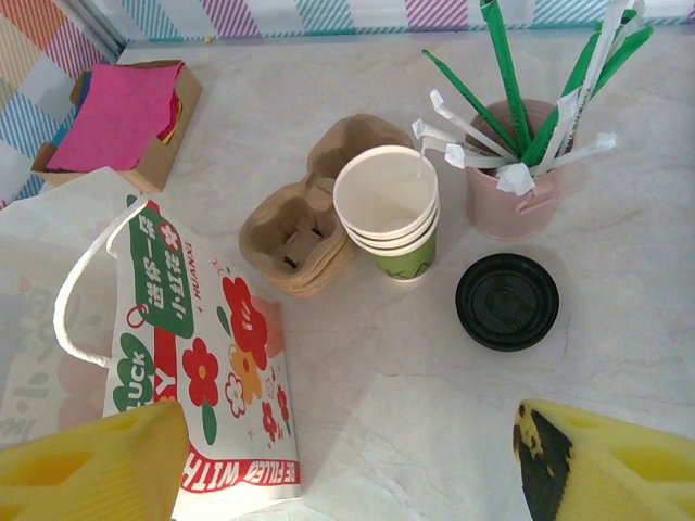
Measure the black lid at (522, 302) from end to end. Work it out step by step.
Real size ≈ 8.9 cm
Edge pixels: (456, 302), (558, 302)
Apparent size = 558 - 456 = 102 px
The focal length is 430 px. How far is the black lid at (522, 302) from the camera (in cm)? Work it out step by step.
Depth = focal length · real size / apparent size = 430 · 8.9 / 102 = 37.5 cm
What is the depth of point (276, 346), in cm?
45.5
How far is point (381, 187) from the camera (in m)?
0.411
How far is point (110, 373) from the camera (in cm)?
20.7
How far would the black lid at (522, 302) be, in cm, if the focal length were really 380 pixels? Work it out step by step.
Depth = focal length · real size / apparent size = 380 · 8.9 / 102 = 33.2 cm
